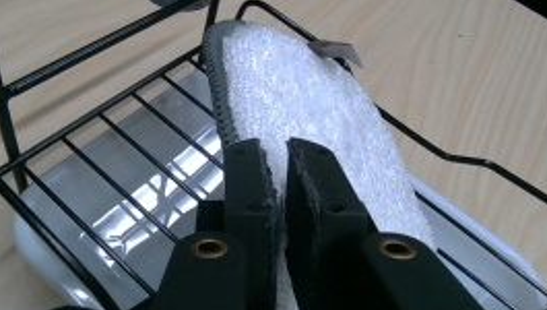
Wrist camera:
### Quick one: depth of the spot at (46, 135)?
0.196 metres

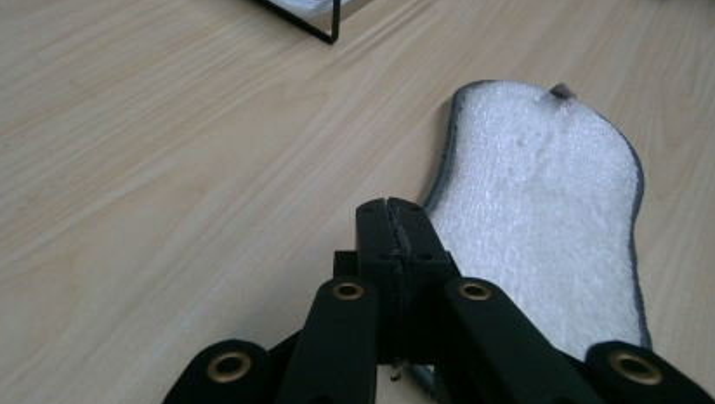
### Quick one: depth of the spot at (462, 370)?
0.065 metres

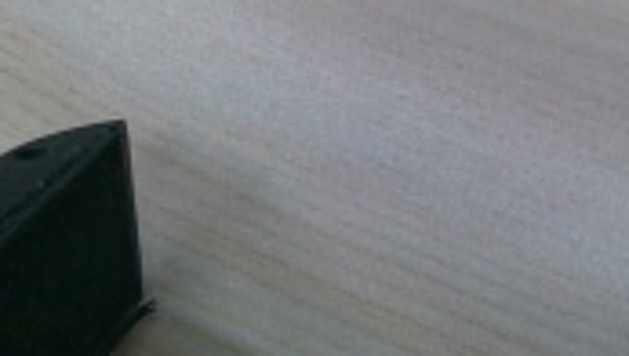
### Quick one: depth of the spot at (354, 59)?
0.113 metres

